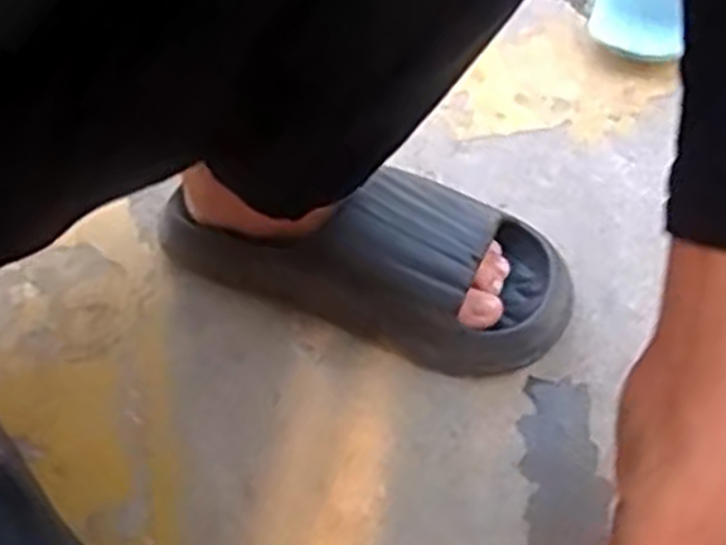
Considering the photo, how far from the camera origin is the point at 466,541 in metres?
0.53

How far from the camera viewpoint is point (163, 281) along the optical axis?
2.238ft

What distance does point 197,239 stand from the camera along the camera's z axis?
0.67 m

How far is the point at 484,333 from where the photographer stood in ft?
1.90

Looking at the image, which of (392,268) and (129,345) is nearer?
(392,268)

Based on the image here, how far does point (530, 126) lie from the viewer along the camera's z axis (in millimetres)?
747

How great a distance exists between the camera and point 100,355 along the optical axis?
650 millimetres

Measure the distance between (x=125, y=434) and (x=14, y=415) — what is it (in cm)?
7.0

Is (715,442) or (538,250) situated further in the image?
(538,250)

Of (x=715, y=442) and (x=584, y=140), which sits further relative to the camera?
(x=584, y=140)

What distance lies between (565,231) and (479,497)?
0.716ft

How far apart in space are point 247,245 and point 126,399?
0.12 m

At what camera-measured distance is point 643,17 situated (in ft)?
2.47

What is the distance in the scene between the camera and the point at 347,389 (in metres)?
0.61

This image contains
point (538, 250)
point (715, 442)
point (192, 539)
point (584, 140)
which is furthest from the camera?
point (584, 140)

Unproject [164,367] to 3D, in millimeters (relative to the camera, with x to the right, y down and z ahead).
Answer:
(-124, 63, 634)

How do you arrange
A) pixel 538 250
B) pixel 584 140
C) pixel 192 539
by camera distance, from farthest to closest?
pixel 584 140, pixel 538 250, pixel 192 539

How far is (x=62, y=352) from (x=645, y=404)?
0.46 metres

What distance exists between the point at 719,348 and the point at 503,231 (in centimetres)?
37.8

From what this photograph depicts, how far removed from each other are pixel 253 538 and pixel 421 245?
0.660 ft

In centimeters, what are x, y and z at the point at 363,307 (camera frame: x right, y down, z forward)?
(0.2, 2.3, 60.2)

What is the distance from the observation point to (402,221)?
59.9 centimetres

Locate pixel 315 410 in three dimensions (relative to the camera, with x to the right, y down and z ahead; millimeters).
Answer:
(-28, 87, 600)
